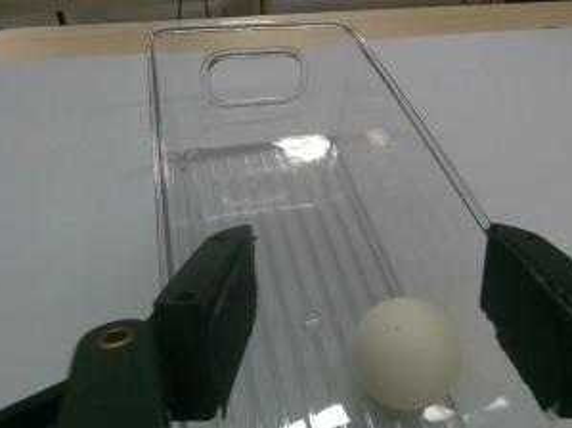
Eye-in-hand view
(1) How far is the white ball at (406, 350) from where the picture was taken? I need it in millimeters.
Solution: ~144 millimeters
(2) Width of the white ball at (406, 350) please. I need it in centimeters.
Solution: ~3.8 centimeters
